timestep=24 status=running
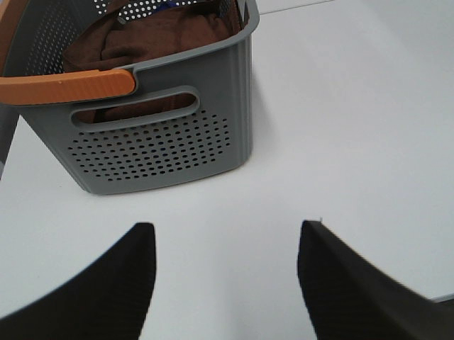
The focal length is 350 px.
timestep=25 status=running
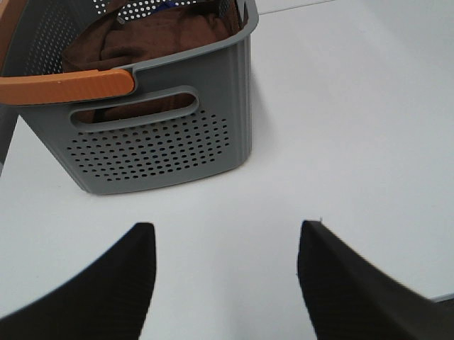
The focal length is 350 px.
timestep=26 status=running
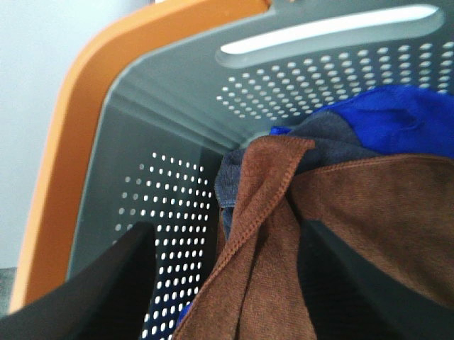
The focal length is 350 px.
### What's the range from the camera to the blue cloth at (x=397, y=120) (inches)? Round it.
10

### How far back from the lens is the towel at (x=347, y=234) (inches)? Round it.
8

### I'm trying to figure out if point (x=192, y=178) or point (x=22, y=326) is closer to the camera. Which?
point (x=22, y=326)

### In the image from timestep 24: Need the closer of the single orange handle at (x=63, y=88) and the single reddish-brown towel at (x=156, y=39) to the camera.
single orange handle

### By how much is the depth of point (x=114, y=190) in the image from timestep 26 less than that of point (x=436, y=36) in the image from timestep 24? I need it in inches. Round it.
14

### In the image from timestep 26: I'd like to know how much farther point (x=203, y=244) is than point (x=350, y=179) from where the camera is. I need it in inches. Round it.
3

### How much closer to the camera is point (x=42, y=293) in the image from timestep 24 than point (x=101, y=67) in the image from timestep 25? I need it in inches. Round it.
2

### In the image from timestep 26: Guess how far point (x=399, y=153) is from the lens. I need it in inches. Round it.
9

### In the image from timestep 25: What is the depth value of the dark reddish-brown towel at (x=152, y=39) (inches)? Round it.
17

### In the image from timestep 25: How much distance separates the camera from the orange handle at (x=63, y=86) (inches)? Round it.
11

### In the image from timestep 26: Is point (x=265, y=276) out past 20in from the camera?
No

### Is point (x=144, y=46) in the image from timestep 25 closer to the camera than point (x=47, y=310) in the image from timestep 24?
No

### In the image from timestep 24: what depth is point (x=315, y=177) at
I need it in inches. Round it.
17

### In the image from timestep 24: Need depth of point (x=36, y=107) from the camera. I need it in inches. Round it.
12

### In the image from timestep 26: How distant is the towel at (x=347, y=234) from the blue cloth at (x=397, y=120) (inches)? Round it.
4

